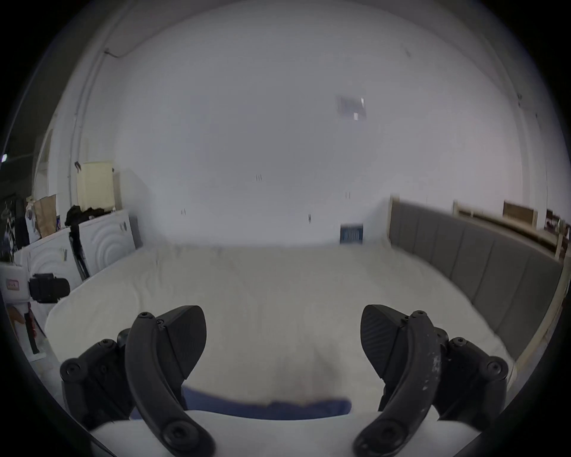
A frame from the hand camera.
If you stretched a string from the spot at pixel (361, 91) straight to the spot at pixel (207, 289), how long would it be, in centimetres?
157.8

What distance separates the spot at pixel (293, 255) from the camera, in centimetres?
98.1

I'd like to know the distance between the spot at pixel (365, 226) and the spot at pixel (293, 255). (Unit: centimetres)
59.9

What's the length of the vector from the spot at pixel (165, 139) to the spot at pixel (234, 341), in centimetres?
149.7

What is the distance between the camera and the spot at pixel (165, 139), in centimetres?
103.5

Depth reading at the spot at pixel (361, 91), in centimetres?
89.7

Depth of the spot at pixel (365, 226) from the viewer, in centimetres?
116.0

